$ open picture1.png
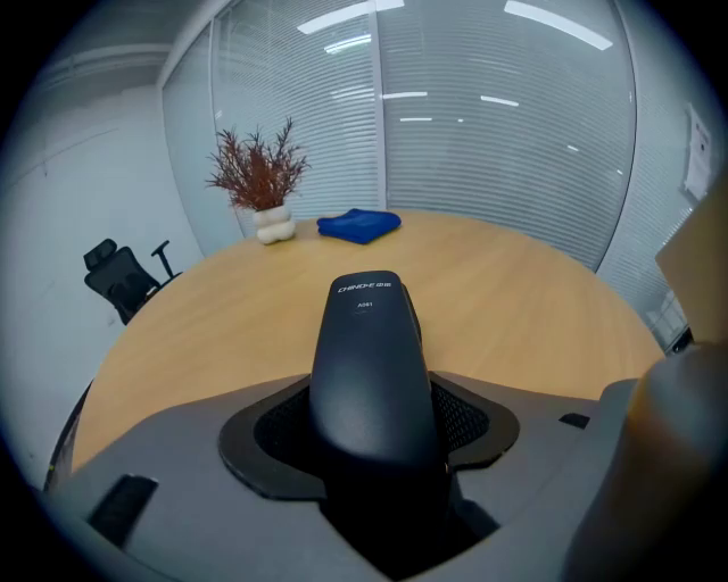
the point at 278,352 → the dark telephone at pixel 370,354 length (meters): 0.102
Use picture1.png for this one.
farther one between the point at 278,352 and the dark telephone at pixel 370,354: point at 278,352
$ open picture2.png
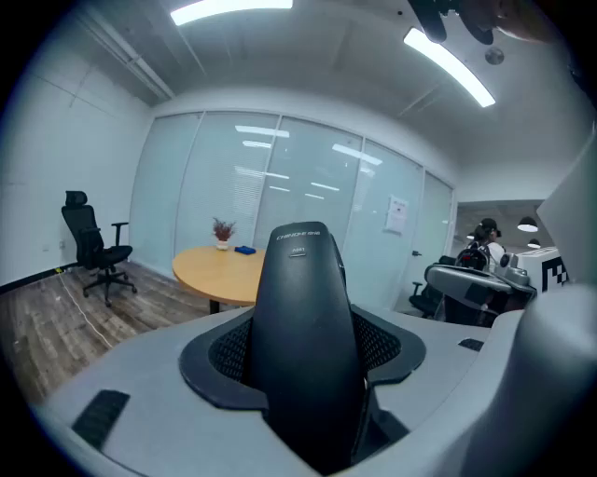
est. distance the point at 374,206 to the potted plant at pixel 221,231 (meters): 1.710
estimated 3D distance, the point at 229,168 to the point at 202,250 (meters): 1.008
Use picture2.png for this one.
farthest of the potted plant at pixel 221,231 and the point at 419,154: point at 419,154
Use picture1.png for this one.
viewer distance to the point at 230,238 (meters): 1.155
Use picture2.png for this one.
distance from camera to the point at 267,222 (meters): 1.549
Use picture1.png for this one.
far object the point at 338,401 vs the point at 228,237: point at 228,237
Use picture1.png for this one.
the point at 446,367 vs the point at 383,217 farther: point at 383,217
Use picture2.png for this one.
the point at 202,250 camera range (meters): 0.972
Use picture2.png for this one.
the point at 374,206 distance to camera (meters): 1.639
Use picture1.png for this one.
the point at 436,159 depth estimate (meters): 0.504
